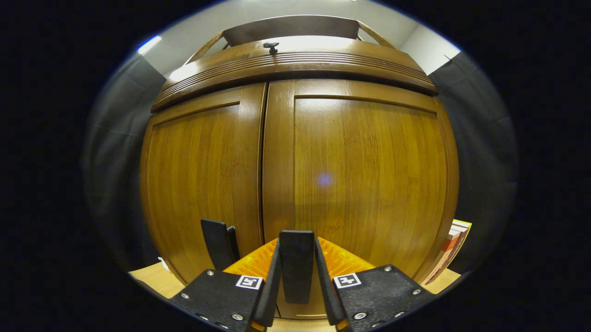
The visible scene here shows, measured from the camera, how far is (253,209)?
0.503 ft

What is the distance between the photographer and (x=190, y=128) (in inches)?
6.71

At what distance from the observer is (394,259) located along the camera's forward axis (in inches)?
5.13

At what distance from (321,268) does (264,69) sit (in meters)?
0.259

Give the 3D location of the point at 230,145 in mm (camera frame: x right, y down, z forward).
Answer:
(-78, -33, 161)

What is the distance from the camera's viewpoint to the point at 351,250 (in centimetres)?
14.1

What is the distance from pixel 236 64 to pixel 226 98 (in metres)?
0.087

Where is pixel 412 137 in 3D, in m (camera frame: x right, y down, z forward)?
(0.144, -0.045, 0.137)

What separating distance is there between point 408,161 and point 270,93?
0.193 m

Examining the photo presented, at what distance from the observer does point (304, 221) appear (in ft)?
0.490

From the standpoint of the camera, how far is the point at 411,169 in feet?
0.447

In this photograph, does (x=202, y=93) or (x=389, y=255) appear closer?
(x=389, y=255)

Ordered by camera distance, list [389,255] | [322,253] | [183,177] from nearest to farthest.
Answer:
[322,253], [389,255], [183,177]

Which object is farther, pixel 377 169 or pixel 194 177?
pixel 194 177

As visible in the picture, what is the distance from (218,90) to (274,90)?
0.097 meters

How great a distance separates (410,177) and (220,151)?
232mm

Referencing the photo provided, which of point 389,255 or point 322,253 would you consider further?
point 389,255

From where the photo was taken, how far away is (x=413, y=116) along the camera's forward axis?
0.448ft

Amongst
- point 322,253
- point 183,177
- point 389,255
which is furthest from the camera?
point 183,177

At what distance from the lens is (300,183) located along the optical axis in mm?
152

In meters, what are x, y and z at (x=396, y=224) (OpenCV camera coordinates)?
(0.120, 0.075, 0.135)

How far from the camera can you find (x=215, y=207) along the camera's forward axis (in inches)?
6.28

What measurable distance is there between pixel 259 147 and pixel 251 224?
0.330ft
